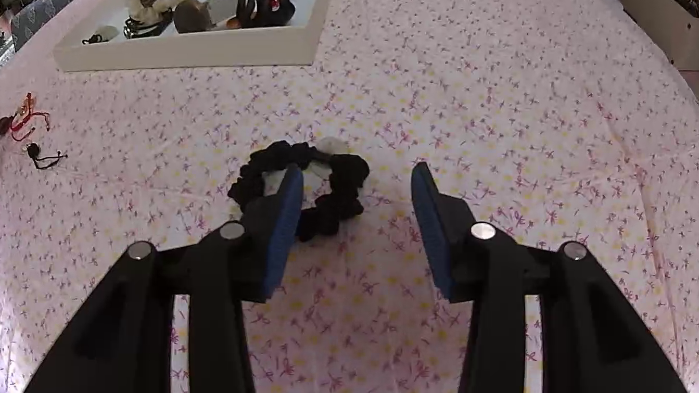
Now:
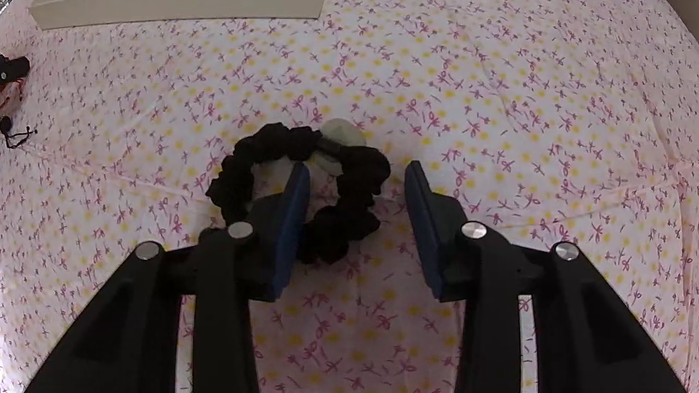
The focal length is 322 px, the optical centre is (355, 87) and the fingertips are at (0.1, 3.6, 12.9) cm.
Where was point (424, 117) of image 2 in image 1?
[397, 135]
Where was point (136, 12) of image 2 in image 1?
[156, 60]
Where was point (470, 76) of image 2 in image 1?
[435, 102]
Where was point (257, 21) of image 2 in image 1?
[262, 68]
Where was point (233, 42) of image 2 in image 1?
[243, 85]
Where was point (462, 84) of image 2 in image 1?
[428, 108]
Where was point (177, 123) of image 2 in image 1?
[200, 147]
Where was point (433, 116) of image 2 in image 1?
[404, 134]
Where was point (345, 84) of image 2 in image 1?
[334, 114]
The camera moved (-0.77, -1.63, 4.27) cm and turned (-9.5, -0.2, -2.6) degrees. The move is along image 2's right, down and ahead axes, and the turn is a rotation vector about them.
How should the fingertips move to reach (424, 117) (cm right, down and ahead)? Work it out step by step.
Same point in image 1: (397, 135)
Lens distortion: small
With the camera's turn undone = (397, 135) rotated by (9.5, 0.2, 2.6) degrees = (397, 83)
Parallax in y = 83 - 117 = -34 px
Pixels from centre = 83 - 87 = -4 px
Depth = (focal length * move down - pixels from centre * move ahead) / parallax = (322 * (-1.63) - (-4) * 4.27) / (-34) = (-524.86 - (-17.08)) / (-34) = -507.78 / (-34) = 14.9 cm
Right of the camera = (x - centre x) * depth / focal length = (424 - 355) * 14.9 / 322 = 3.2 cm
Down from the camera = (y - centre y) * depth / focal length = (117 - 87) * 14.9 / 322 = 1.4 cm
From the fingertips = (right, down, depth) - fingertips = (3.2, 1.4, 14.9) - (0.1, 3.6, 12.9) = (3.1, -2.2, 2.0) cm
Between the fingers? no
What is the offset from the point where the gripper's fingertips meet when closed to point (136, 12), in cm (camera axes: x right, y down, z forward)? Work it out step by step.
Same point in image 1: (156, 60)
Lens distortion: too large to triangulate
Depth by eye ~ 19.9 cm
Right of the camera ~ -16.8 cm
Down from the camera ~ -5.8 cm
From the fingertips = (right, down, depth) - fingertips = (-16.8, -5.8, 19.9) - (0.1, 3.6, 12.9) = (-16.9, -9.4, 7.0) cm
Between the fingers? no
